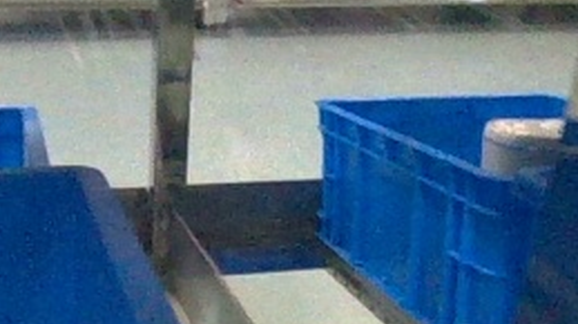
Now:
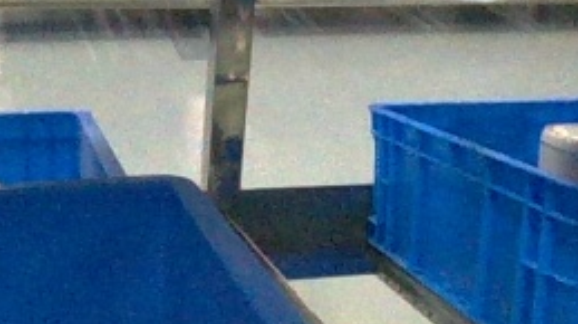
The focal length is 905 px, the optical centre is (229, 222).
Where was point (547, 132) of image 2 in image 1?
[490, 127]
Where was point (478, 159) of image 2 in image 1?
[410, 153]
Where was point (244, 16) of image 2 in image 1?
[187, 14]
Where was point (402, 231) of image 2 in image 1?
[346, 225]
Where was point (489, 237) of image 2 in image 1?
[421, 230]
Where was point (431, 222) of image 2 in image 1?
[372, 215]
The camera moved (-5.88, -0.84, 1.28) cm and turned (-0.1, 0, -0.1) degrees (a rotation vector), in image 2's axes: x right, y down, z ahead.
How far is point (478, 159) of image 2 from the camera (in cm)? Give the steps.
Same point in image 1: (410, 153)
Lens distortion: small
Corrected for the turn = (410, 153) rotated by (0.1, 0, 0.1) degrees = (410, 152)
Parallax in x = 410 - 478 = -68 px
Pixels from centre = 410 - 229 = 181 px
Depth = (focal length · move right - pixels from centre · move ahead) / parallax = (905 · (-5.88) - 181 · 1.28) / (-68) = (-5321.4 - 231.68) / (-68) = -5553.08 / (-68) = 81.7 cm
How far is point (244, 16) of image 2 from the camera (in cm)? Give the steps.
Same point in image 1: (187, 14)
Lens distortion: small
Corrected for the turn = (187, 14) rotated by (0.1, 0, 0.1) degrees = (187, 12)
Parallax in x = 187 - 244 = -57 px
Pixels from centre = 187 - 229 = -42 px
Depth = (focal length · move right - pixels from centre · move ahead) / parallax = (905 · (-5.88) - (-42) · 1.28) / (-57) = (-5321.4 - (-53.76)) / (-57) = -5267.64 / (-57) = 92.4 cm
